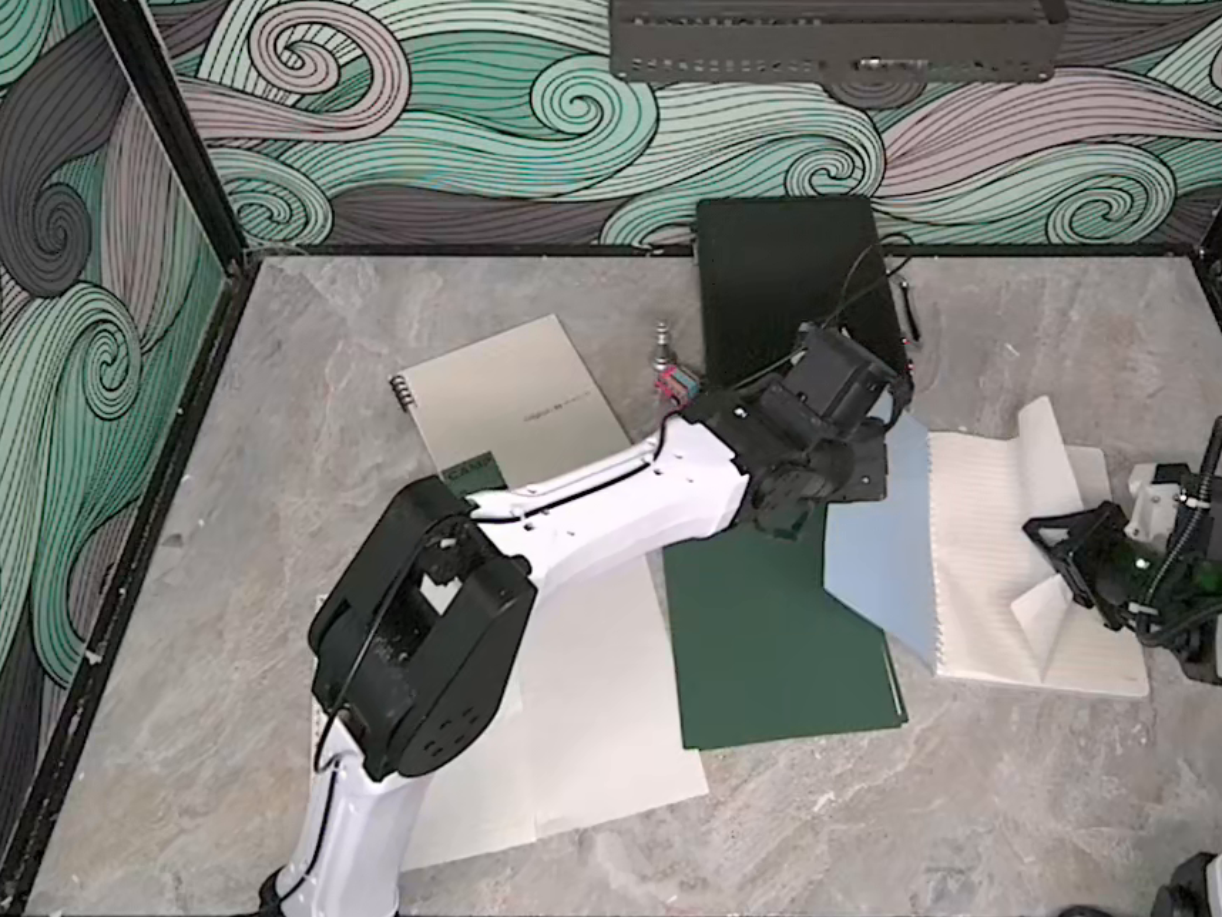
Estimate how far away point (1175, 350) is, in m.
1.151
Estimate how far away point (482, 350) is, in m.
1.136
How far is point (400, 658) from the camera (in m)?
0.517
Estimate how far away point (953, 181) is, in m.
1.211
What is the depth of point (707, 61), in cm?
105.8
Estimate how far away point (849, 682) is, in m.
0.901
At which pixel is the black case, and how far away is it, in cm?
(771, 266), 116.6 cm
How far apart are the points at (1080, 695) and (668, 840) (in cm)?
37.1
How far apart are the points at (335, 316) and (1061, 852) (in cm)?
89.3
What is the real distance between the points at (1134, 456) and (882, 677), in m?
0.367
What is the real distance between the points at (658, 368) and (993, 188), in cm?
45.8
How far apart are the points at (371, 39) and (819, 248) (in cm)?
53.9
